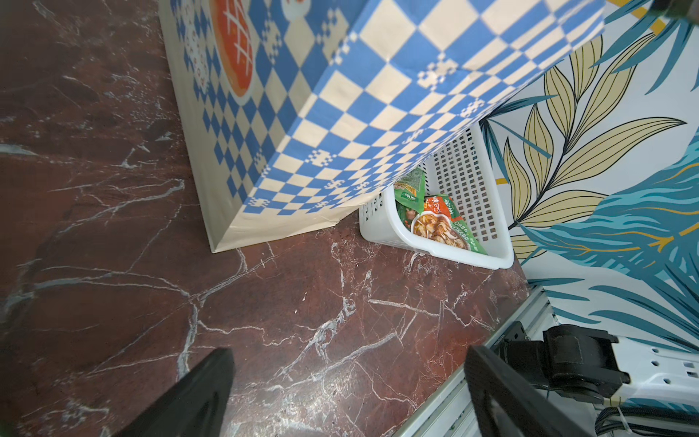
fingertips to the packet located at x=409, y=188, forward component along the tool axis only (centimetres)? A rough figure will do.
Roughly 32 cm
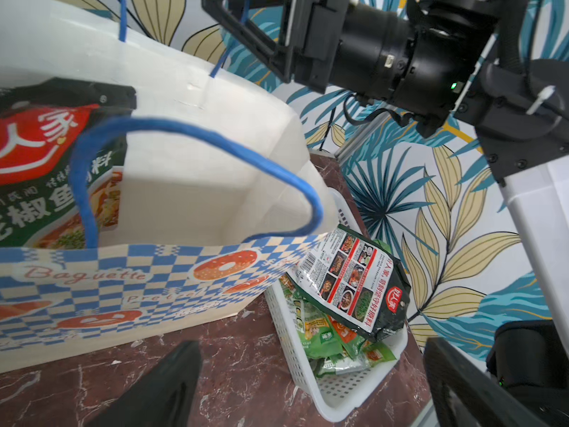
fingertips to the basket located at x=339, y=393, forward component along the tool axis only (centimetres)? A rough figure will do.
Roughly 14 cm
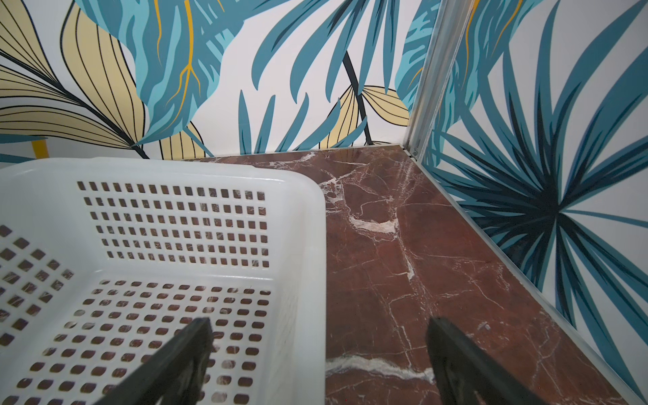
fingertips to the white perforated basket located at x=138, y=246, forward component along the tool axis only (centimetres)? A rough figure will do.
Roughly 11 cm
